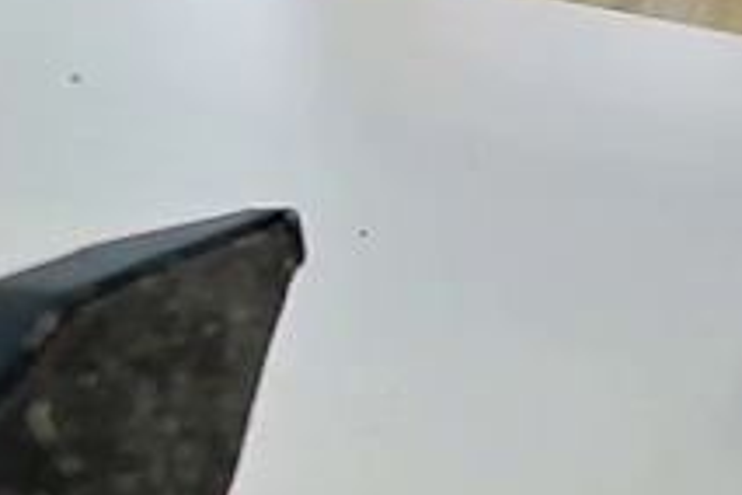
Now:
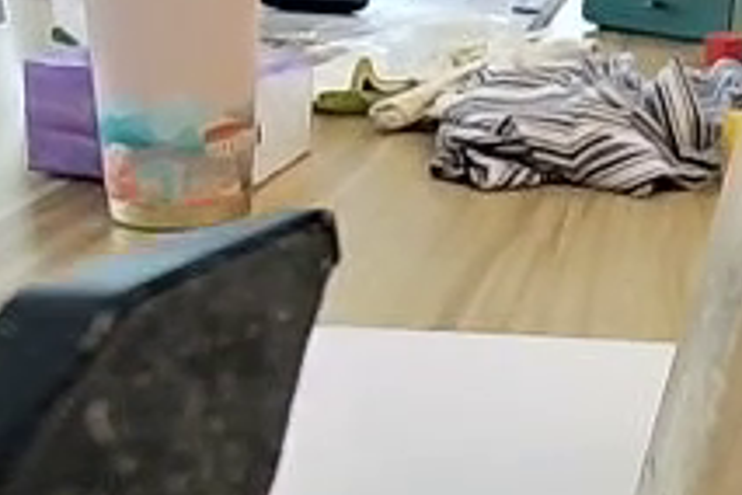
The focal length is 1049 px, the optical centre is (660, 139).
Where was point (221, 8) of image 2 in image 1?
out of view
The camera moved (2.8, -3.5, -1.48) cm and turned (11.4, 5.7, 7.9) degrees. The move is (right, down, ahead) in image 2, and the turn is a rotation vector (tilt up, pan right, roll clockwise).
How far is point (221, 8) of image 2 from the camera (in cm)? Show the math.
In image 1: out of view, so can't triangulate
Depth ≈ 47.5 cm
